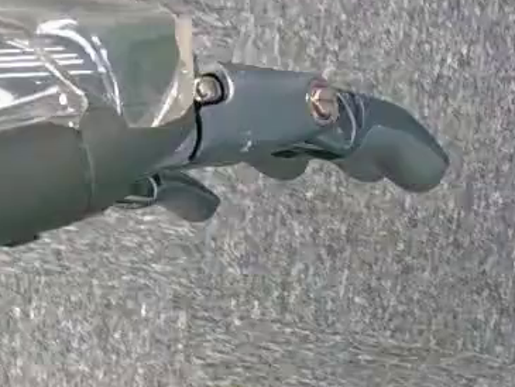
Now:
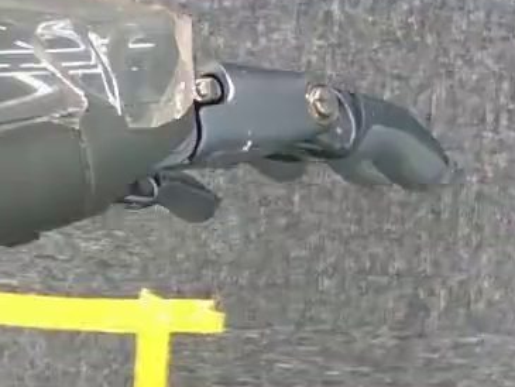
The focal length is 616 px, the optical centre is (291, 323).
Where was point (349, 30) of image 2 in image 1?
out of view
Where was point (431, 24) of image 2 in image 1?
out of view
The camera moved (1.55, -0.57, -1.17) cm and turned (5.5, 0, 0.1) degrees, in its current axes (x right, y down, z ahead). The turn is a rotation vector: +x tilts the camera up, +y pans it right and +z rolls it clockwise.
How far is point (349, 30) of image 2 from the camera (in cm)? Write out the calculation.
Match in image 1: out of view, so can't triangulate
Depth by eye ≈ 41.1 cm
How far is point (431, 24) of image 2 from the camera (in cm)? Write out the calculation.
Match in image 1: out of view, so can't triangulate
Depth by eye ≈ 40.7 cm
